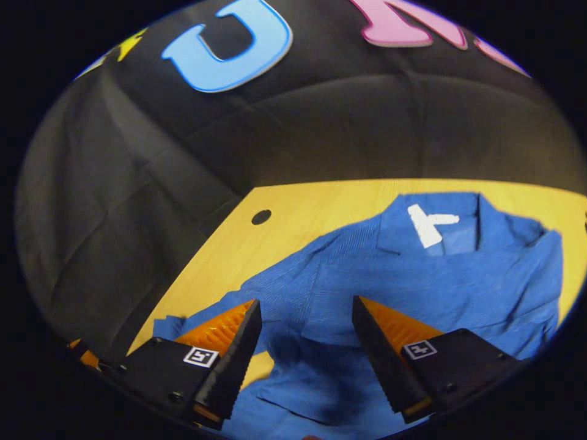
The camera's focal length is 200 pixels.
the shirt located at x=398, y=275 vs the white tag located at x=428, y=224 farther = The white tag.
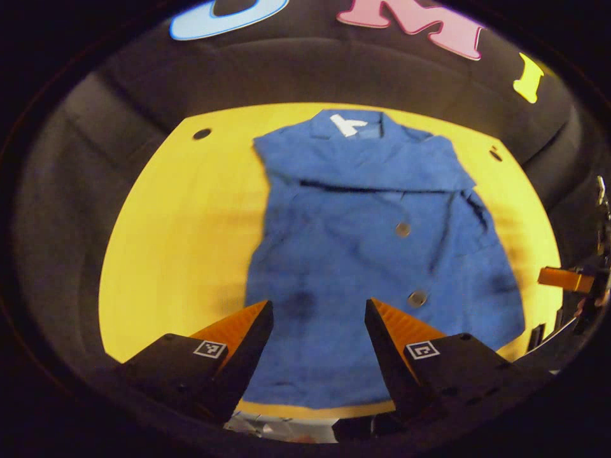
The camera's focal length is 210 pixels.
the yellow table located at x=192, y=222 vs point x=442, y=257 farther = The yellow table located at x=192, y=222.
